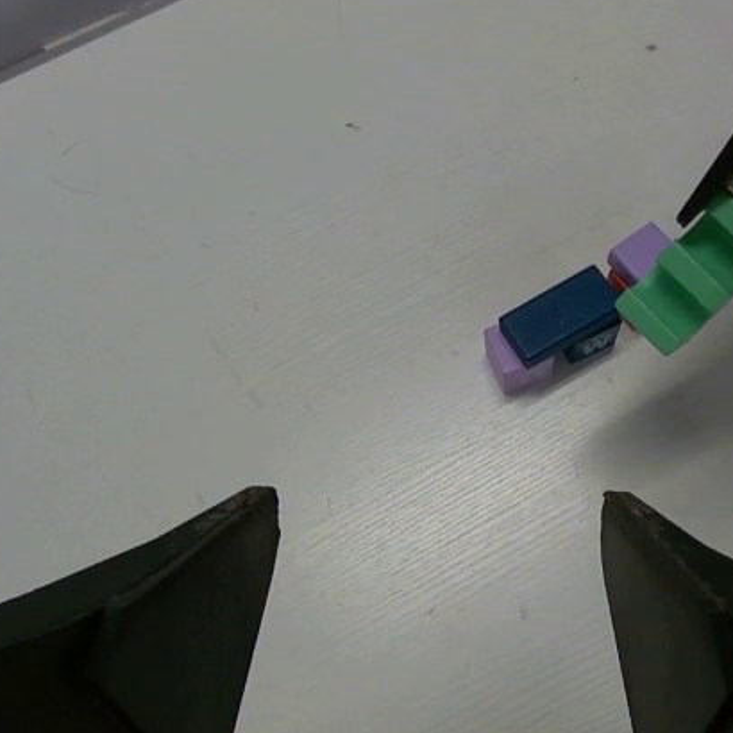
Operator: Is the claim 'the lilac cube at [639, 254] is not on the right side of the photo' correct?
Robot: No.
Operator: If I pad the canvas so the blue brick at [571, 311] ends up centred, which side needs no padding, left or right?
Robot: Left.
